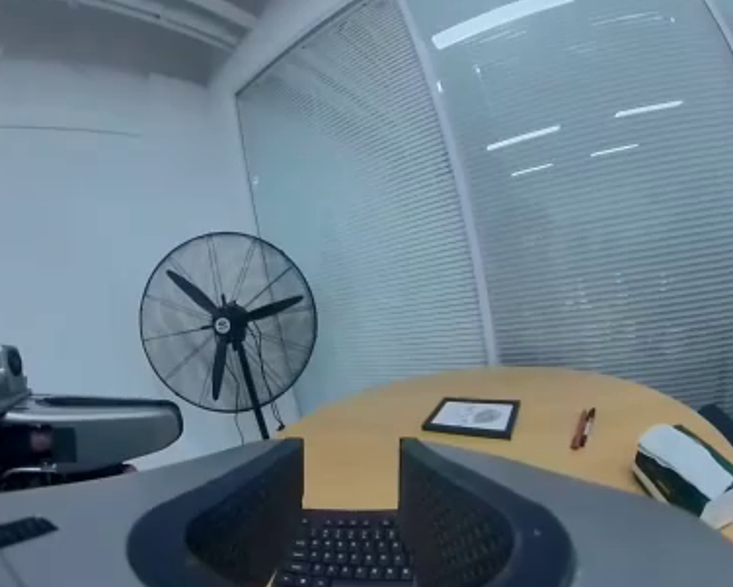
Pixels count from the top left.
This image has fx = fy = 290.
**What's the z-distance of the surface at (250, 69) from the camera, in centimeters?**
128.8 cm

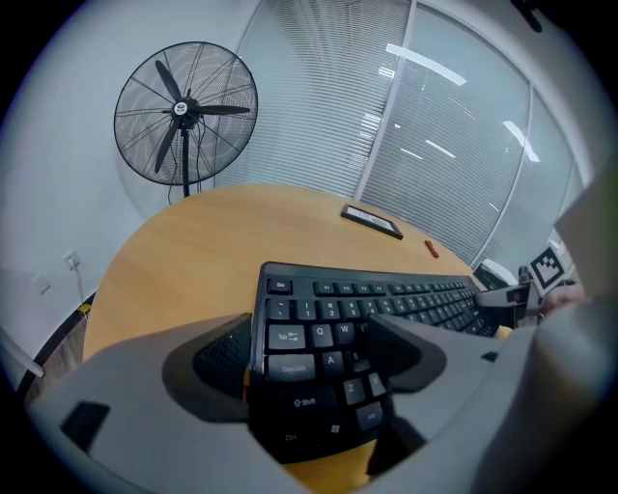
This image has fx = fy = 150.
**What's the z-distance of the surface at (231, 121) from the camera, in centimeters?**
55.4 cm

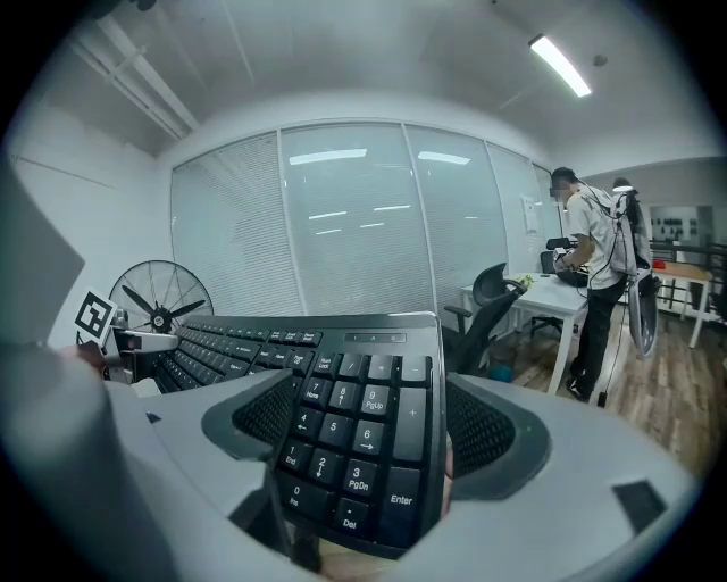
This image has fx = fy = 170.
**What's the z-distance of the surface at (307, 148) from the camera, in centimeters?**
101.8 cm

